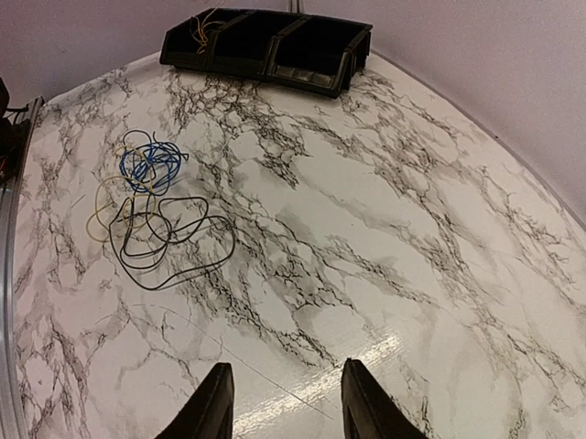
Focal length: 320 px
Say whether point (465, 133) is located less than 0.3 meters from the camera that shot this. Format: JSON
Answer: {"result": false}
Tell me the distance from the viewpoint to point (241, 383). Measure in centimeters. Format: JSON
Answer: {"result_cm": 23.7}
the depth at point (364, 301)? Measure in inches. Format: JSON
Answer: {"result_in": 10.9}
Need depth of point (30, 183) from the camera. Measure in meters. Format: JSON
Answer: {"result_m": 0.401}
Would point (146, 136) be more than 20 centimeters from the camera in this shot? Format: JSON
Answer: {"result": true}
